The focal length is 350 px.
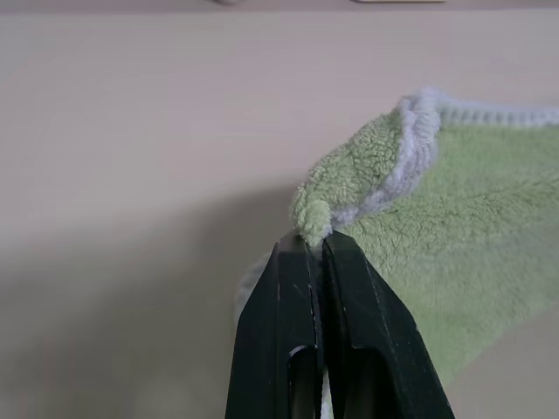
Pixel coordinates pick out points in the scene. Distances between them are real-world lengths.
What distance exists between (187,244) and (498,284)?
13.9 centimetres

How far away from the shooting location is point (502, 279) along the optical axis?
0.130m

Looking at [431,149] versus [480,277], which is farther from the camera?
[480,277]

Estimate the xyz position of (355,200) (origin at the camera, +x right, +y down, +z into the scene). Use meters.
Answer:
(0.019, -0.003, 0.085)

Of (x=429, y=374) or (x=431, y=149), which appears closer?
(x=429, y=374)

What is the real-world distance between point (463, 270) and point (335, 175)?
0.070 metres

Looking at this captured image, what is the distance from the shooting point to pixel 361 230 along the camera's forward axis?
10.1cm

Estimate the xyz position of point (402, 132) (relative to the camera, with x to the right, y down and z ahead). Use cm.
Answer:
(3.1, -2.0, 8.8)

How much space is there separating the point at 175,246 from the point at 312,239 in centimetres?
11.2

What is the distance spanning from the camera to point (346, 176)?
3.39 inches

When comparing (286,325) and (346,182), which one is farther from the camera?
(346,182)

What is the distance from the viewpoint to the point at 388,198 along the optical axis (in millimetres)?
87

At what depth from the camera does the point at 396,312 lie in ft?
0.217

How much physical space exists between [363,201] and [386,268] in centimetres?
3.2

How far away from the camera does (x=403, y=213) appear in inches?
4.22

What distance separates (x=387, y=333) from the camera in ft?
0.202

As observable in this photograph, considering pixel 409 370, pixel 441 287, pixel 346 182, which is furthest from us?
pixel 441 287

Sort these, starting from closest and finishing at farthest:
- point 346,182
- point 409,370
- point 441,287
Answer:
point 409,370 → point 346,182 → point 441,287

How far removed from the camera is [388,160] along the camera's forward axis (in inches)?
3.33

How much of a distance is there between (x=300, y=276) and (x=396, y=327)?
0.021 metres

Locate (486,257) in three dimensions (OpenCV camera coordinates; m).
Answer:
(0.075, 0.017, 0.125)

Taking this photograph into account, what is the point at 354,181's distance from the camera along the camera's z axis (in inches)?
3.37
